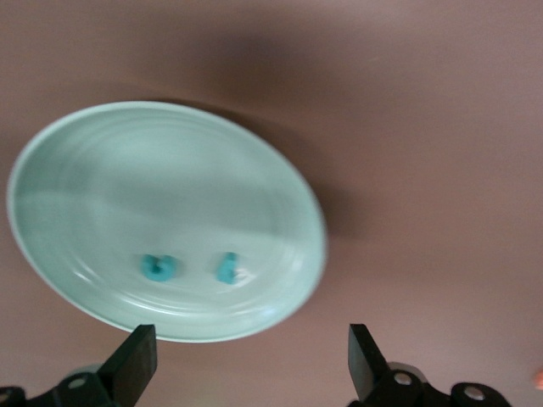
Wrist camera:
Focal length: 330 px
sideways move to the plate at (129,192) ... left: 0.085 m
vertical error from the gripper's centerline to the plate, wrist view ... up: 0.067 m
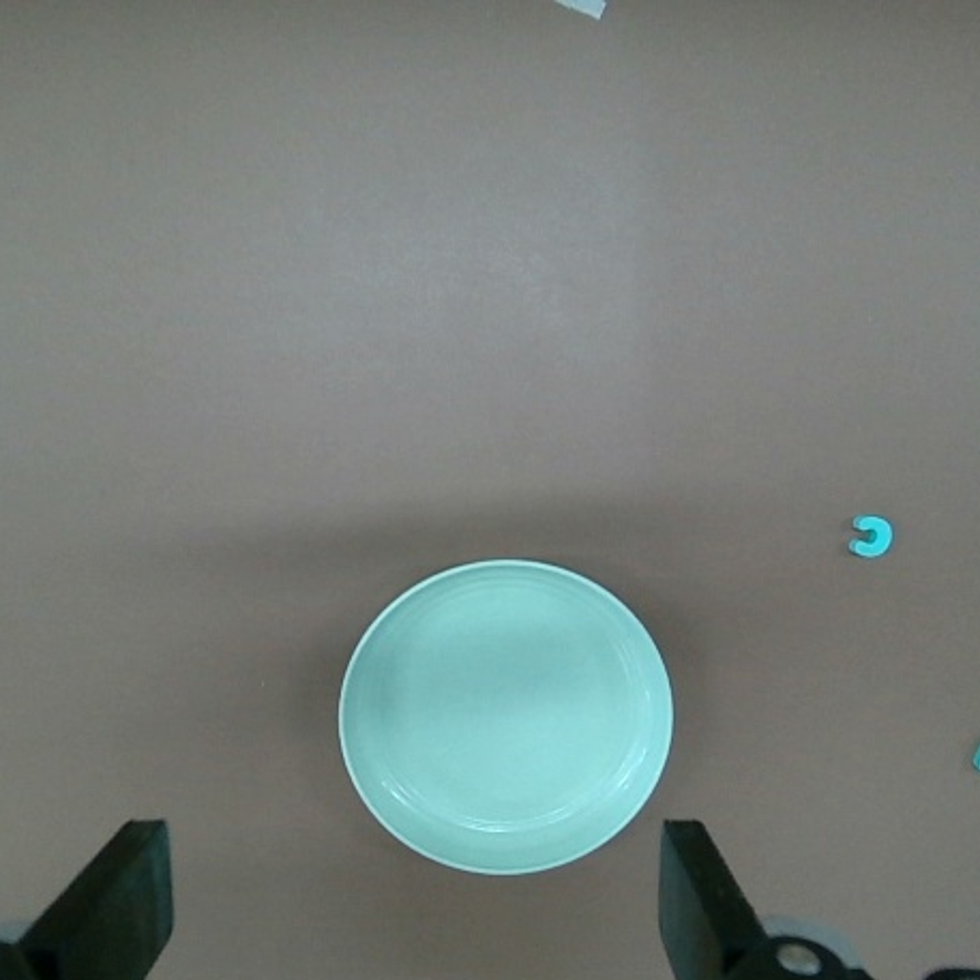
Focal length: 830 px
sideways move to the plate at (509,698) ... right: 0.034 m
